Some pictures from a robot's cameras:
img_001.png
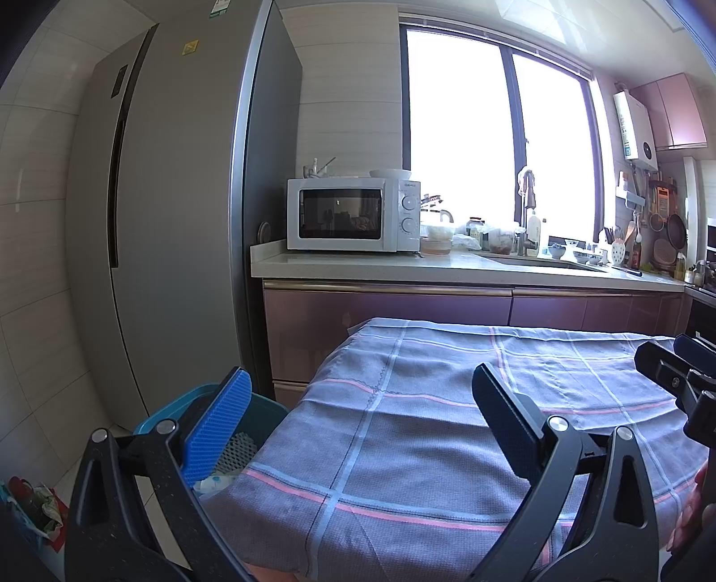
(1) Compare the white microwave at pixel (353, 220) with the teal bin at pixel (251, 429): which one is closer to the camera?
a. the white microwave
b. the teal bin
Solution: b
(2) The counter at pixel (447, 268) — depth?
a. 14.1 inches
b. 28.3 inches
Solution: b
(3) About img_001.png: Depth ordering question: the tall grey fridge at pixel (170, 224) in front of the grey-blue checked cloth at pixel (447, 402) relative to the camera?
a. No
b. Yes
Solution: a
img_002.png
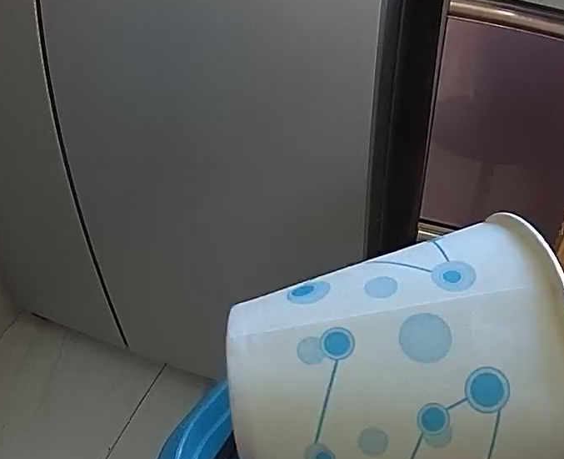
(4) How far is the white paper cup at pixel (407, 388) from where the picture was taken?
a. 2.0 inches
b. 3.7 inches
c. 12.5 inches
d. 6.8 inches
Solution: b
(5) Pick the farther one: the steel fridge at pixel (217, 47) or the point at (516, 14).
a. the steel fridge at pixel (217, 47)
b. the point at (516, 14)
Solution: a
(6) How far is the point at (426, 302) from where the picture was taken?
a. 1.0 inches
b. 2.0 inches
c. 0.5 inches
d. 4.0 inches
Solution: d
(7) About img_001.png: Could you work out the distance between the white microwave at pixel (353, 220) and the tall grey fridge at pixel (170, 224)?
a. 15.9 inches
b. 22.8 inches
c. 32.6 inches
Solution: b
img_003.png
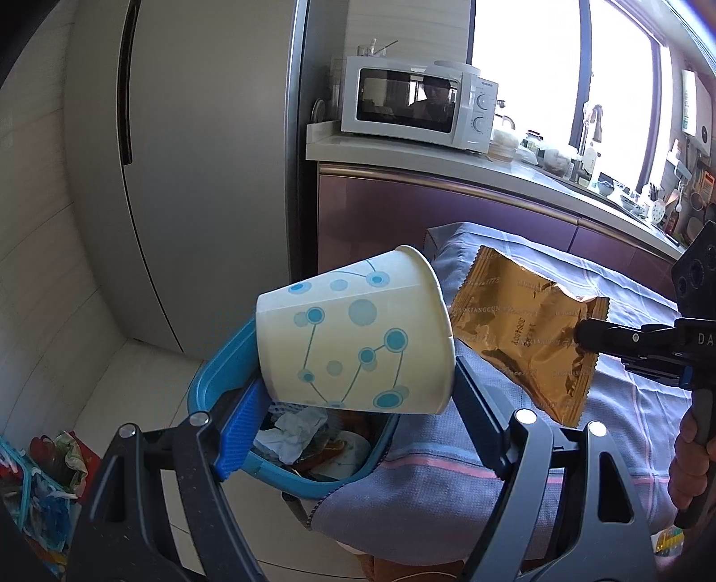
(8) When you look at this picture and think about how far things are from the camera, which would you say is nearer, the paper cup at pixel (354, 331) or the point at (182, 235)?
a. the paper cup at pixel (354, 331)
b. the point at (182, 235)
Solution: a
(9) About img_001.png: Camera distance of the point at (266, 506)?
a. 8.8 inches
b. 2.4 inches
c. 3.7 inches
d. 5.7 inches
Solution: d
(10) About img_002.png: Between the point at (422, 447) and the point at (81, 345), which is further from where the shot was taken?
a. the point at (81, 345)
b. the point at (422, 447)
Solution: a
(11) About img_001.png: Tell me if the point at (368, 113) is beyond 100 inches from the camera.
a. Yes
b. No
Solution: b
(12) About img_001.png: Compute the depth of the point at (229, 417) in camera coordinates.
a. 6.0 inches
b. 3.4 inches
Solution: b
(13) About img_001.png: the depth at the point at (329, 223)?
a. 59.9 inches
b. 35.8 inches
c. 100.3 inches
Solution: b
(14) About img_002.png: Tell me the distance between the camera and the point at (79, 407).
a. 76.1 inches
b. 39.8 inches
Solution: b
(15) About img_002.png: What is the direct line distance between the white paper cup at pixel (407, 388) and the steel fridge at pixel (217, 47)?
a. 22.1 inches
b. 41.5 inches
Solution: a
